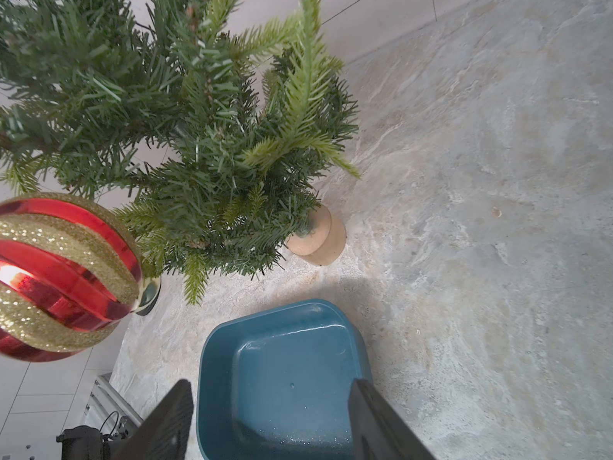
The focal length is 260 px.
[request] distance gripper fingertips→the red-and-gold ornament?
[reply] 4.1 inches
[request] The dark teal tub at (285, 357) sits on which side of the fingers, left or right?
[reply] right
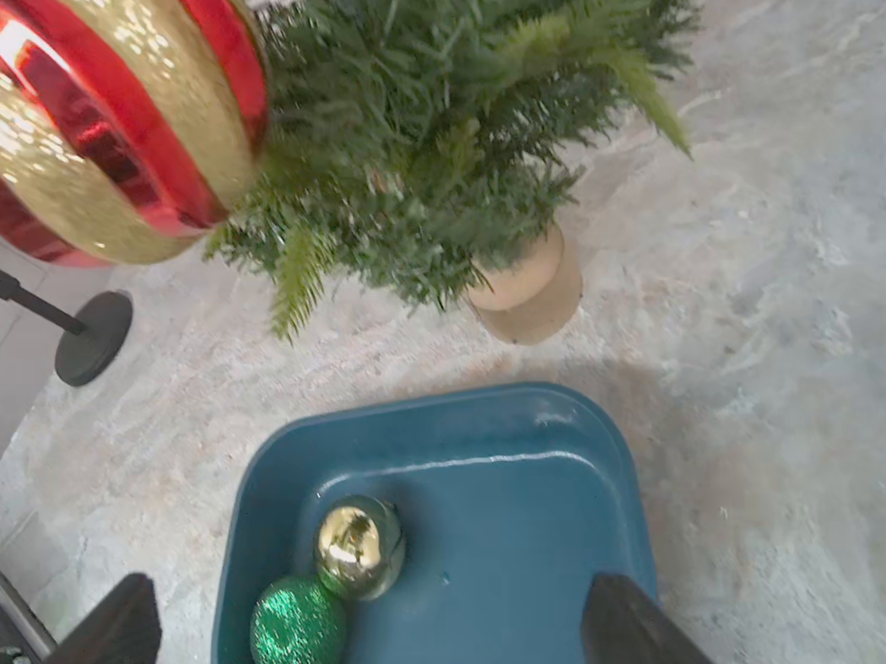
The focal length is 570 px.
[request] distance gripper fingertips→the green glitter ornament?
[reply] 11.0 inches
[request] The dark teal plastic tub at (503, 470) sits on which side of the fingers, left or right?
[reply] right
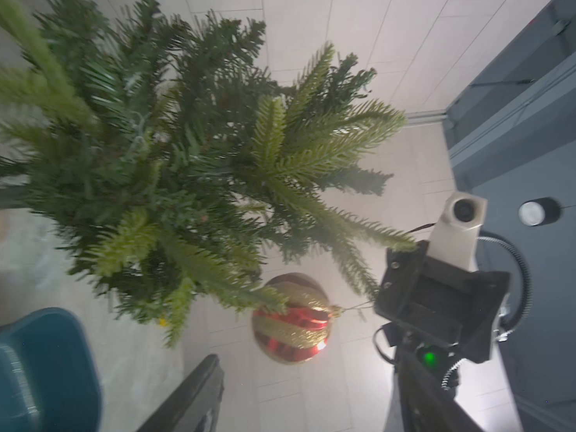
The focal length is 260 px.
[request] distance gripper fingertips→the dark teal plastic tub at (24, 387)?
[reply] 14.6 inches
